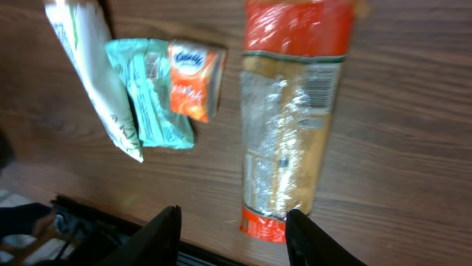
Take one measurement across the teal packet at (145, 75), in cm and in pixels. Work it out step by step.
Physical span ≈ 12.2 cm
Opposite edges: (135, 38), (164, 146)
Span in pixels = √((164 − 135)² + (146 − 38)²) = 112 px
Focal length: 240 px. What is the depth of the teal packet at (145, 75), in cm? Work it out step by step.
Depth = focal length × physical span / span in pixels = 240 × 12.2 / 112 = 26.1 cm
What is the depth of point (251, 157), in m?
0.246
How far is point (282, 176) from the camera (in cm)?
23.7
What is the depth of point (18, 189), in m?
0.559
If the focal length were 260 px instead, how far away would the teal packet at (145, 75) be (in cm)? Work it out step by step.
Depth = focal length × physical span / span in pixels = 260 × 12.2 / 112 = 28.3 cm
